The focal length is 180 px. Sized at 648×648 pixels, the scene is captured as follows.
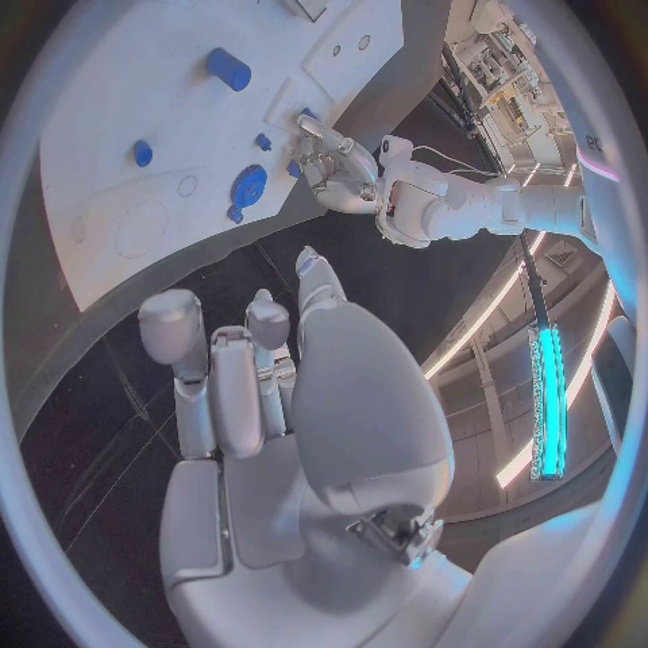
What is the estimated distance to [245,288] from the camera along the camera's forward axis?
2.647 feet

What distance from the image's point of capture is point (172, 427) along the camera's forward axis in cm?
49.7

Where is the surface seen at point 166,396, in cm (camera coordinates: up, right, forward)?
(-21.6, -55.6, 51.1)

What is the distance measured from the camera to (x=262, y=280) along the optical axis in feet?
2.881

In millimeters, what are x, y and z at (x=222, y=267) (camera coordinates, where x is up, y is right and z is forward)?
(199, -433, 741)

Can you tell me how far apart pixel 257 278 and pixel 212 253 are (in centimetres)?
57.5

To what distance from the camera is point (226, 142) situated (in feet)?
0.475

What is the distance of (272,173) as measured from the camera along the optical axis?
0.849ft

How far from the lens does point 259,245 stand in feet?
2.936

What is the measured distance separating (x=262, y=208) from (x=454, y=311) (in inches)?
52.13

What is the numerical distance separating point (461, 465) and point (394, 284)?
2.474m

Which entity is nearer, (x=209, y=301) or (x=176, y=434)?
(x=176, y=434)

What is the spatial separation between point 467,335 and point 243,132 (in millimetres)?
2581

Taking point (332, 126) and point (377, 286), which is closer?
point (332, 126)

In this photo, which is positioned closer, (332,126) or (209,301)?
(332,126)

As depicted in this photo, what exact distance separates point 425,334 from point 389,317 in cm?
30.7

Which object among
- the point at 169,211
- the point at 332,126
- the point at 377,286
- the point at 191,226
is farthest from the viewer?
the point at 377,286

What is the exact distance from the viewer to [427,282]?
1040mm

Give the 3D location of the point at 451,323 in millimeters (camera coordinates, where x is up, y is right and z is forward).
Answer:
(-2, 963, 1108)

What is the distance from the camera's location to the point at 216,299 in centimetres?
70.7

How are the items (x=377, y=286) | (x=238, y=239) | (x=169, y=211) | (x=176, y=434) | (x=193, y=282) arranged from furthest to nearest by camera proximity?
(x=377, y=286), (x=193, y=282), (x=176, y=434), (x=238, y=239), (x=169, y=211)

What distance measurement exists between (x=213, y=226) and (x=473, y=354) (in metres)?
3.124

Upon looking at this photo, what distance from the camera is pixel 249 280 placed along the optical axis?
0.828 m
